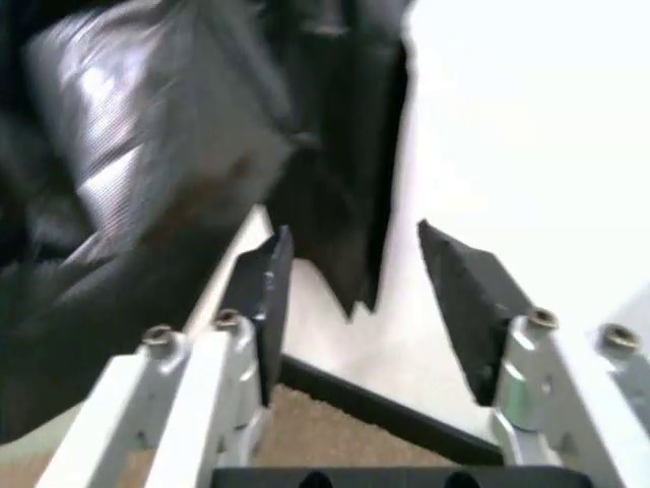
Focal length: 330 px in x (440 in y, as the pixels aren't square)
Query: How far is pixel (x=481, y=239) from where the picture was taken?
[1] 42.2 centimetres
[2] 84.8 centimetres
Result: 1
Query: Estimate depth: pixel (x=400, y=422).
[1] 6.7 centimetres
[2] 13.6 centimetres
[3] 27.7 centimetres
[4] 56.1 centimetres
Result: 4
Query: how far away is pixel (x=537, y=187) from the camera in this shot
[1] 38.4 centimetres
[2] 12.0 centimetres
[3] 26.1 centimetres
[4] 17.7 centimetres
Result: 1
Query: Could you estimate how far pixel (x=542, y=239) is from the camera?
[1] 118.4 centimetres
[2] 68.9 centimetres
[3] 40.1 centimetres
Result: 3
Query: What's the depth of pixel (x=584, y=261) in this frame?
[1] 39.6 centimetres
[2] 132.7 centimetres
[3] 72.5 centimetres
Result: 1
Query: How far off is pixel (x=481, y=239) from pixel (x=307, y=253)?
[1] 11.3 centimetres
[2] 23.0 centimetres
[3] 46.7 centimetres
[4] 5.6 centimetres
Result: 2
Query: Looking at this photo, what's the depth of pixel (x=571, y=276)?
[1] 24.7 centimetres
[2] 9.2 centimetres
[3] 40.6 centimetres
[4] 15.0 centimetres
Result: 3
